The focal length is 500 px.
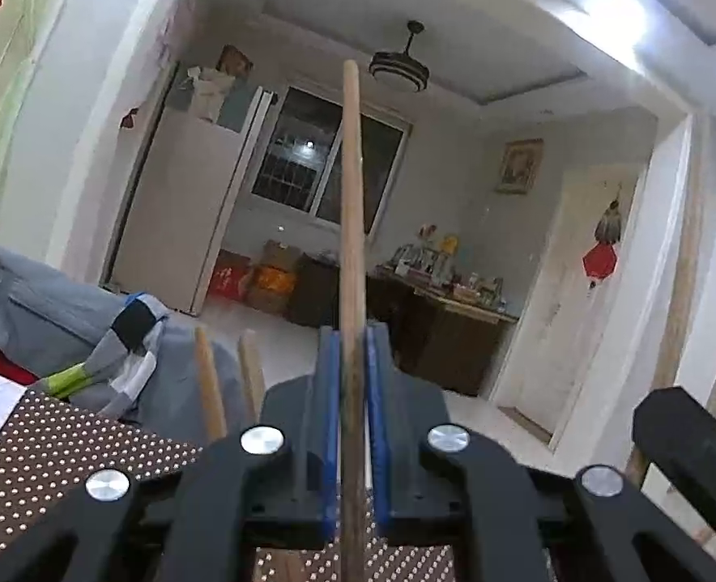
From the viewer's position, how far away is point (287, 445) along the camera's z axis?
8.1 cm

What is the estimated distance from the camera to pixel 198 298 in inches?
134.69

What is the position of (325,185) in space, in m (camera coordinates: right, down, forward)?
(-0.313, -1.002, 4.676)

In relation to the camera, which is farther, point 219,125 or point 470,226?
point 470,226

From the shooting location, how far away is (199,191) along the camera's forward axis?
10.745 ft

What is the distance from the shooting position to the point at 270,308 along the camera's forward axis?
4439mm

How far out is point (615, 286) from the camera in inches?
112.42

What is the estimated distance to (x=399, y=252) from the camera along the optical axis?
4.835 m

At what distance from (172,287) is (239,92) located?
1464 millimetres

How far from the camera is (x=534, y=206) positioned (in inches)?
155.04

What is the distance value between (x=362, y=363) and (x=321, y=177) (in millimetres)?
4686

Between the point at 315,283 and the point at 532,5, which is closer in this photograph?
the point at 532,5

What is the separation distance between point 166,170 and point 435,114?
2.781 m

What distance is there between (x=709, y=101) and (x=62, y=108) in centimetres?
360.5

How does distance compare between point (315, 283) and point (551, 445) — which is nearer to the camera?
point (551, 445)

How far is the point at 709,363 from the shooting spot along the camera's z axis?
255.6 centimetres

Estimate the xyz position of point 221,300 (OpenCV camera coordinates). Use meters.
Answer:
(-1.171, 0.101, 4.191)
